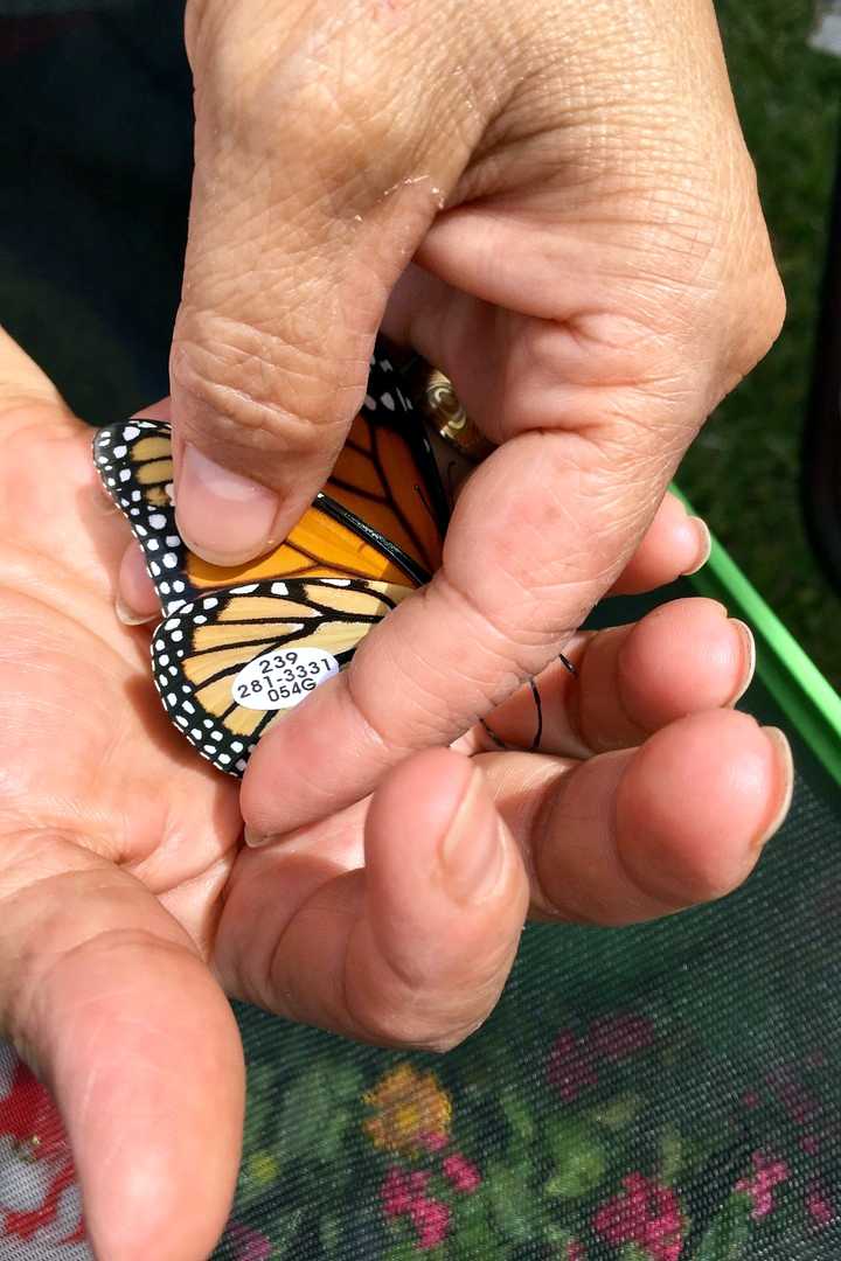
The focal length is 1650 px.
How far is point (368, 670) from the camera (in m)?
0.127
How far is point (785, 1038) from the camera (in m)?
0.145
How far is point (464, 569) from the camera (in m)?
0.127
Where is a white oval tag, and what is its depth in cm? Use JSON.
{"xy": [283, 677], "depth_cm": 13.7}
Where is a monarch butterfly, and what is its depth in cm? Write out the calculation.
Location: (286, 586)
Opposite edges: (158, 689), (445, 420)
Apparent size = sqrt((445 - 158)^2 + (689 - 420)^2) = 393 px
True size: about 3.3 cm
Depth = focal length * true size / apparent size = 1650 * 3.3 / 393 = 13.9 cm
